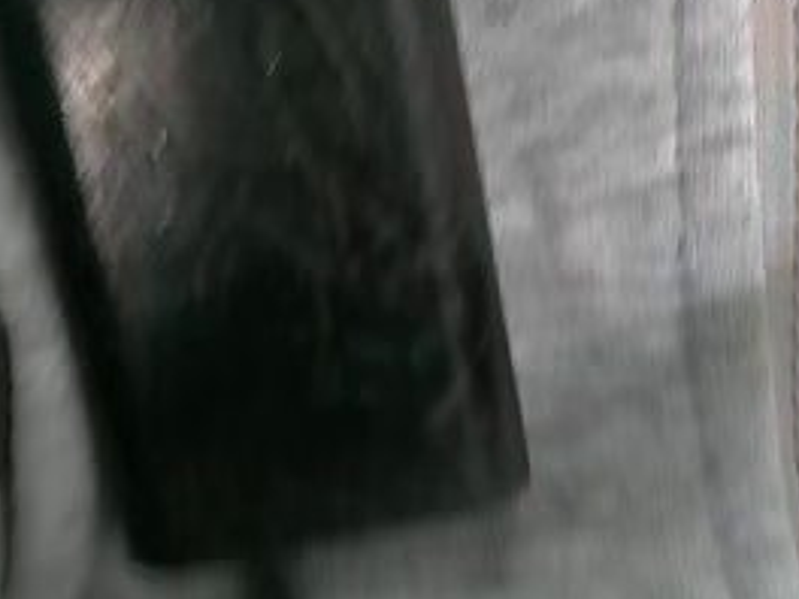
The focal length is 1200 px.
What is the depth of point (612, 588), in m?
0.102
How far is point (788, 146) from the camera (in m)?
0.108
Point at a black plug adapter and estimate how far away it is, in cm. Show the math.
Location: (243, 101)
Opposite edges: (39, 178), (466, 107)
Span in the image = sqrt((466 - 39)^2 + (178 - 107)^2) = 433 px
True span ≈ 3.3 cm
Distance from the camera = focal length * true span / span in the image = 1200 * 3.3 / 433 = 9.1 cm
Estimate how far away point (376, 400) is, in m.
0.091
